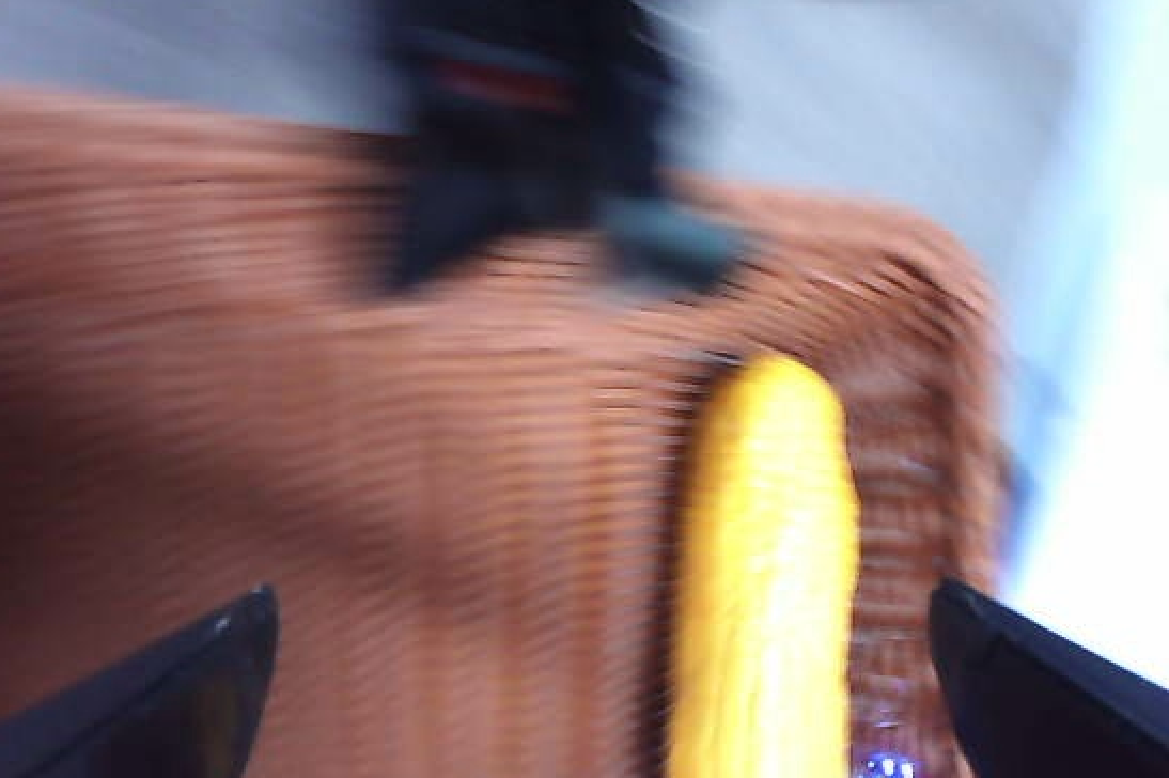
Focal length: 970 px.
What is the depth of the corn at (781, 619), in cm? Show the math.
Physical size ≈ 5.1 cm
Opposite edges: (674, 613), (851, 623)
Size in the image = √((851 − 674)² + (623 − 613)²) = 177 px
Depth = focal length × physical size / size in the image = 970 × 5.1 / 177 = 27.9 cm
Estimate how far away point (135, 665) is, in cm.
10.5
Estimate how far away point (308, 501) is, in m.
0.260
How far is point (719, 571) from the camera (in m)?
0.271
